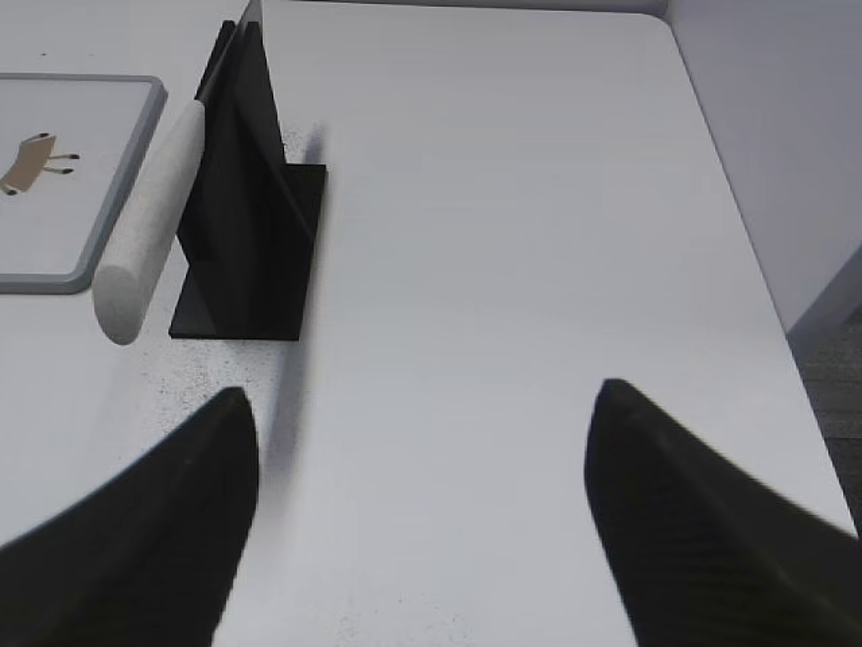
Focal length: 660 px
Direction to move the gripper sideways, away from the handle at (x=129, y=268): right.
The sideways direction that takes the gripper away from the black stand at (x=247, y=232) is right.
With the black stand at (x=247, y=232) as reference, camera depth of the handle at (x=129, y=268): closer.
